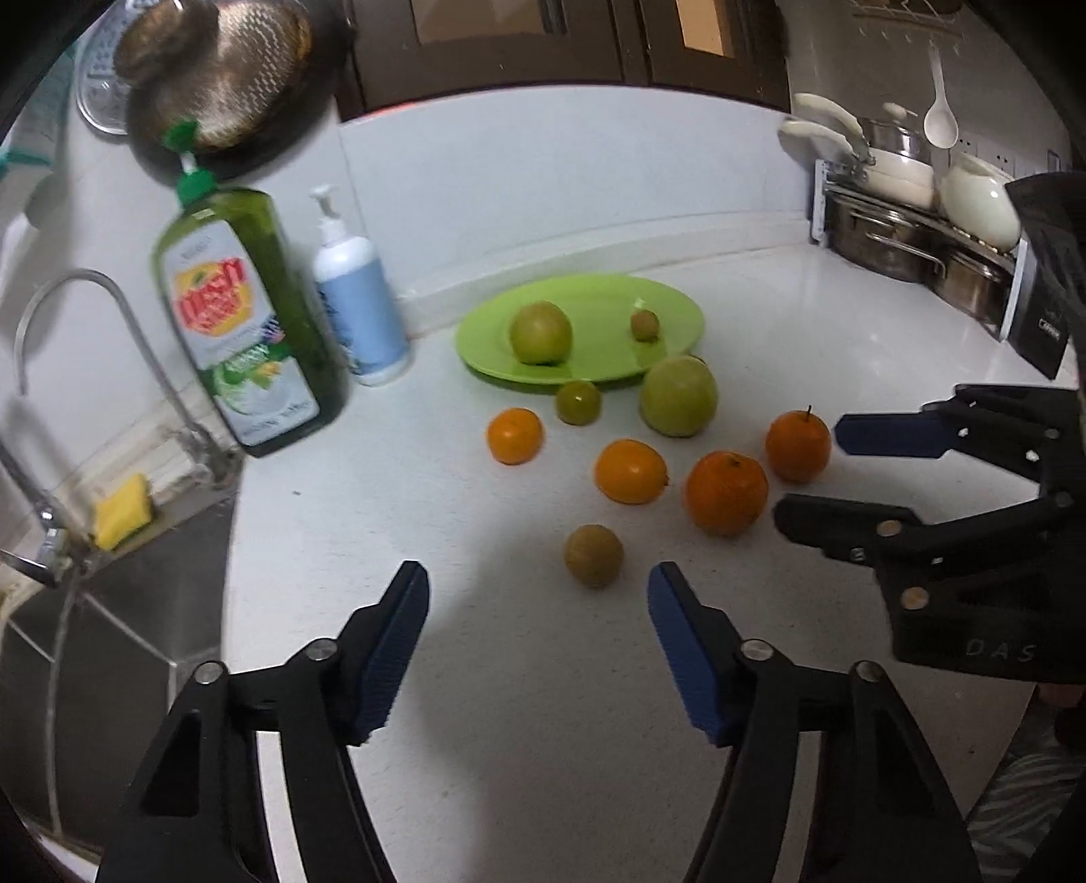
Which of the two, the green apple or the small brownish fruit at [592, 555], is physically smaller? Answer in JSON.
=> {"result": "small brownish fruit"}
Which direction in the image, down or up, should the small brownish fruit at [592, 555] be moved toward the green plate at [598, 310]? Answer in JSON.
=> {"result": "up"}
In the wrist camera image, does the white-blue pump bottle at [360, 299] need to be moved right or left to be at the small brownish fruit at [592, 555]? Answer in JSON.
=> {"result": "right"}
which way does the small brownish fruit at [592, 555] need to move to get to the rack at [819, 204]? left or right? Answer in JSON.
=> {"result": "right"}
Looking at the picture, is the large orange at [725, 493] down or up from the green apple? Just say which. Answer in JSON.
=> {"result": "down"}
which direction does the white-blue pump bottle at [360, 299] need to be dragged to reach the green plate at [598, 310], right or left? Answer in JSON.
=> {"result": "right"}
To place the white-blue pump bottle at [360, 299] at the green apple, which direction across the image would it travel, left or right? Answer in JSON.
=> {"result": "right"}
